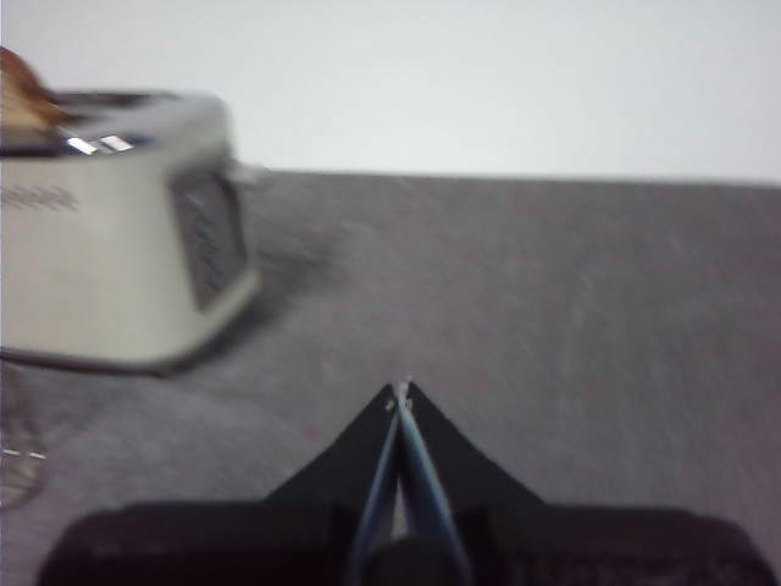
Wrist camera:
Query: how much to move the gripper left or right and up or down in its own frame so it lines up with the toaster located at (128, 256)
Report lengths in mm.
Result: 173 mm left and 35 mm down.
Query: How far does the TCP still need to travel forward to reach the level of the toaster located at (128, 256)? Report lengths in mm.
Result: 232 mm.
